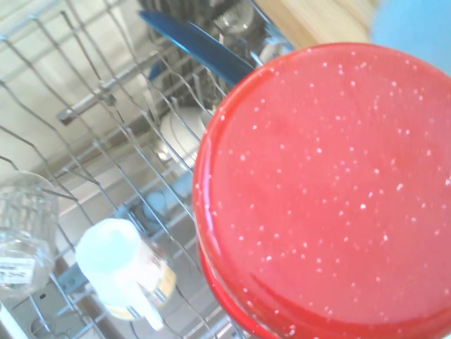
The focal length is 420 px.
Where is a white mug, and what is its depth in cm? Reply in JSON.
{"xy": [116, 271], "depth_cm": 37.5}
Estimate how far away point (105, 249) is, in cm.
38.5
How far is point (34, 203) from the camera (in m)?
0.421
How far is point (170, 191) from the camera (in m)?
0.495
